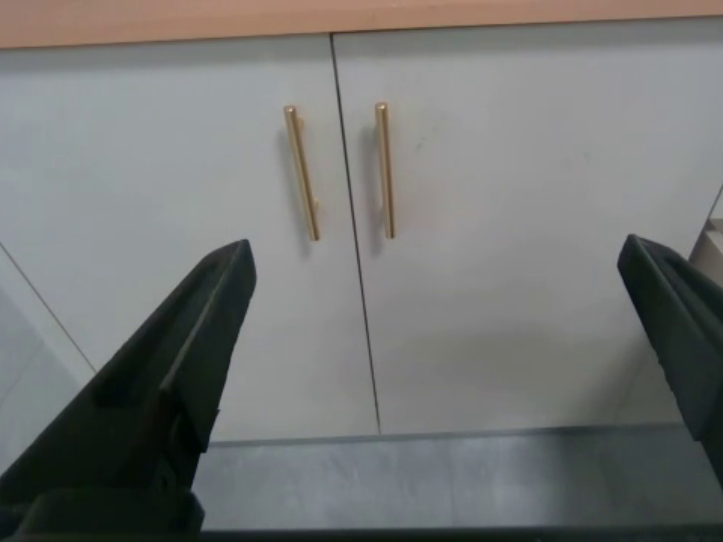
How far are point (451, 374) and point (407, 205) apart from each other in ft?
1.02

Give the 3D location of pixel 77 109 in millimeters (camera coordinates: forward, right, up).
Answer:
(443, -243, 139)

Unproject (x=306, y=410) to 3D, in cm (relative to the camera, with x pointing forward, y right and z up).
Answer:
(77.5, -8.4, -21.8)

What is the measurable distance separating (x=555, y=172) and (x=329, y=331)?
1.115 ft

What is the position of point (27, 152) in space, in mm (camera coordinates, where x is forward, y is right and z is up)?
(470, -301, 107)

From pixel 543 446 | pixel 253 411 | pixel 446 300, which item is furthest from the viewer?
pixel 543 446

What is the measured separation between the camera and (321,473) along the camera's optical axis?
911 millimetres

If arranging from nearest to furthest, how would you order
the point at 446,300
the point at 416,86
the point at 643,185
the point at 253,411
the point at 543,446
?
1. the point at 416,86
2. the point at 643,185
3. the point at 446,300
4. the point at 253,411
5. the point at 543,446

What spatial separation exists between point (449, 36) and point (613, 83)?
0.16 m

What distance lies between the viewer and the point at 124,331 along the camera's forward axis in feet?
2.10

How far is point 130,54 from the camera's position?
41.1 cm

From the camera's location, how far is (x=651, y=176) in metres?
0.49

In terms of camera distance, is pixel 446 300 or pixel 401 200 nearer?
pixel 401 200

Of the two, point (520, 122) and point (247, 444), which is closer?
point (520, 122)

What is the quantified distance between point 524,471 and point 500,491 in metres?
0.06

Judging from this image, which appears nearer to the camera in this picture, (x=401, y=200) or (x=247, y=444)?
(x=401, y=200)

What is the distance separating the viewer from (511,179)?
1.613ft

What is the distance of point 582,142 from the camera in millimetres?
462

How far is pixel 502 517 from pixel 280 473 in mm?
407

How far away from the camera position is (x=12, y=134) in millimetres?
459

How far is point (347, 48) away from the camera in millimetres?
407

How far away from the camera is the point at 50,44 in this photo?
0.40 metres

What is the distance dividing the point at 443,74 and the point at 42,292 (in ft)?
1.65
